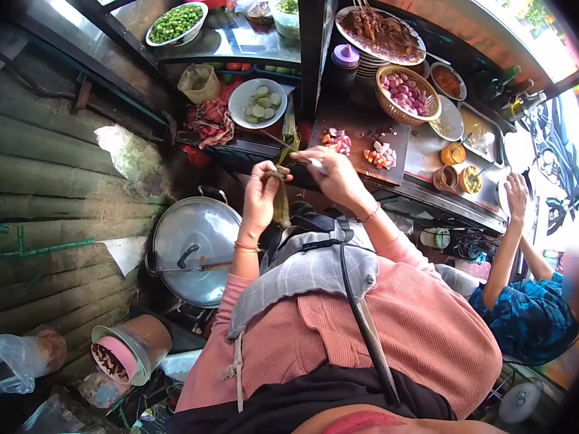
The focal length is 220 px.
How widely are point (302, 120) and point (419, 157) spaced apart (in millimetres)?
358

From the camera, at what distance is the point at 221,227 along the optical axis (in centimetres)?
63.2

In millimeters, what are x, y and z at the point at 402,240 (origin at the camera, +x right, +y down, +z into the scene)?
(193, 40, 340)

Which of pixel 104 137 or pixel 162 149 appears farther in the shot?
pixel 162 149

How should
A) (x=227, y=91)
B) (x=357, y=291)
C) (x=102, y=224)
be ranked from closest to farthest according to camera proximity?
(x=357, y=291) → (x=102, y=224) → (x=227, y=91)

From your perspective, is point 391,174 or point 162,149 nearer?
point 391,174

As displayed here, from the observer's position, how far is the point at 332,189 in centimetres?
35.7

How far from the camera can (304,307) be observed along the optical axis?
0.694 ft

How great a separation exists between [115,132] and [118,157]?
73 millimetres

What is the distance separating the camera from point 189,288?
65.0 centimetres

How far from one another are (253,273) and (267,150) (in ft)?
1.088

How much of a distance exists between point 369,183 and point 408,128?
200mm

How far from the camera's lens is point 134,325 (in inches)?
23.88

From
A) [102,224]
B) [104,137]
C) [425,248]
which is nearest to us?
[104,137]

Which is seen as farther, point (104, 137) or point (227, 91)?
point (227, 91)

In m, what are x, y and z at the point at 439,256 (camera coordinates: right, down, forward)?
(1.130, 0.300, 1.375)

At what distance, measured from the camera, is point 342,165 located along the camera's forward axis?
1.176 ft

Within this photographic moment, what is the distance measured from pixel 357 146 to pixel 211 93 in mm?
421

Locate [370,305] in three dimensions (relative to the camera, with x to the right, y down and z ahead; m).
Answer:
(0.081, 0.087, 0.197)

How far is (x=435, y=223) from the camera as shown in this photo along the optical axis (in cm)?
104.3

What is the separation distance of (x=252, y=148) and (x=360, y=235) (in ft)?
1.170

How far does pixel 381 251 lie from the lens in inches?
13.88

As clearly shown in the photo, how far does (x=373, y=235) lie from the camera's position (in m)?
0.357
